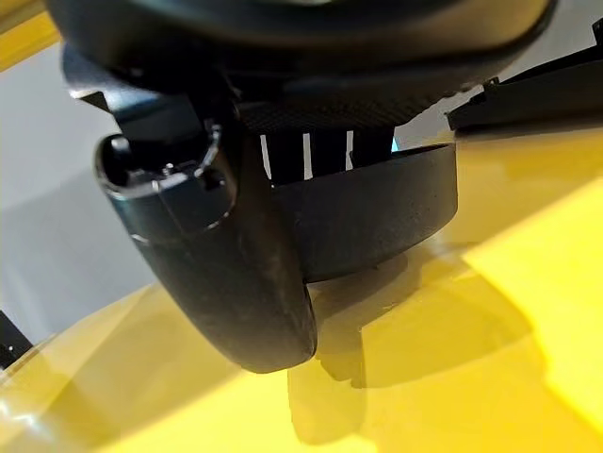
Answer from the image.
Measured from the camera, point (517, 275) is 11.8 centimetres away.
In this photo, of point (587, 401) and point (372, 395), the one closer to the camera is point (587, 401).
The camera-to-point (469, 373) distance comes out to 8.9 centimetres.
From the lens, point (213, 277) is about 6.3 centimetres away.
